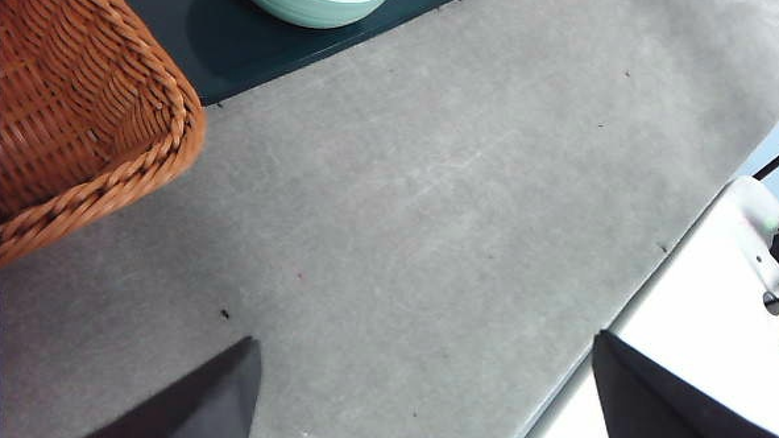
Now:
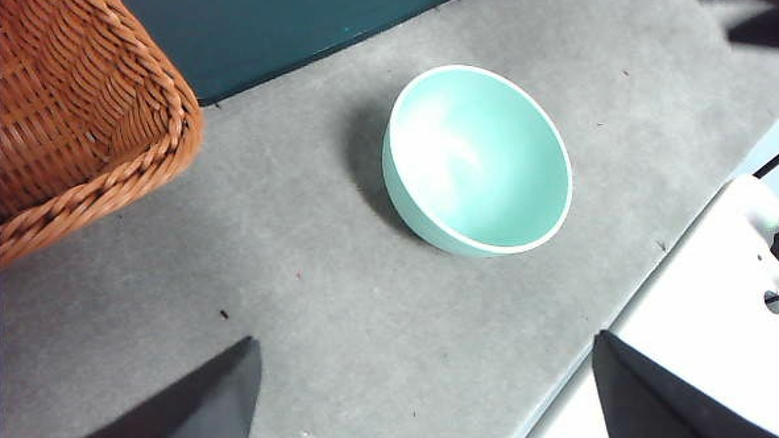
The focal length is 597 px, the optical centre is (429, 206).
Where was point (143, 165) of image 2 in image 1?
[145, 164]
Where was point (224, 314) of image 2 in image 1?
[225, 314]
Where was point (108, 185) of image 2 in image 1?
[110, 184]
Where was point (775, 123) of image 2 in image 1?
[776, 124]
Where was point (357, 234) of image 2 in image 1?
[358, 234]
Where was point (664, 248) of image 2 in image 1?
[665, 250]
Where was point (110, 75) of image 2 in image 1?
[112, 74]
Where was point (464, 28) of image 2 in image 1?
[466, 28]
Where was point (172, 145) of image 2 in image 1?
[174, 145]
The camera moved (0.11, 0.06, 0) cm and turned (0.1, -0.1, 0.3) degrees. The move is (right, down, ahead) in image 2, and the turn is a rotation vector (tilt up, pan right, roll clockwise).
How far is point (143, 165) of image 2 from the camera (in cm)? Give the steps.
Same point in image 1: (145, 164)
Lens distortion: small
Without the rotation = (145, 164) rotated by (-0.1, 0.1, -0.3) degrees = (146, 167)
Parallax in x = 146 - 143 = 3 px, too small to triangulate
Estimated depth ≈ 25.3 cm
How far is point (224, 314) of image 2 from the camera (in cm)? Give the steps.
Same point in image 1: (225, 314)
Lens distortion: small
Without the rotation = (225, 314) rotated by (-0.1, 0.1, -0.3) degrees = (227, 316)
Parallax in x = 227 - 224 = 3 px, too small to triangulate
Estimated depth ≈ 30.4 cm
